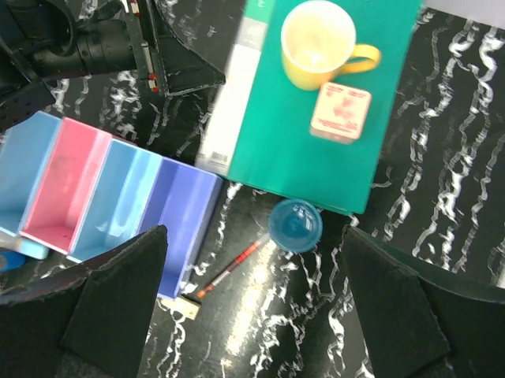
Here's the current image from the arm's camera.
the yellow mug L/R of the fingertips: right
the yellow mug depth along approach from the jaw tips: 313 mm
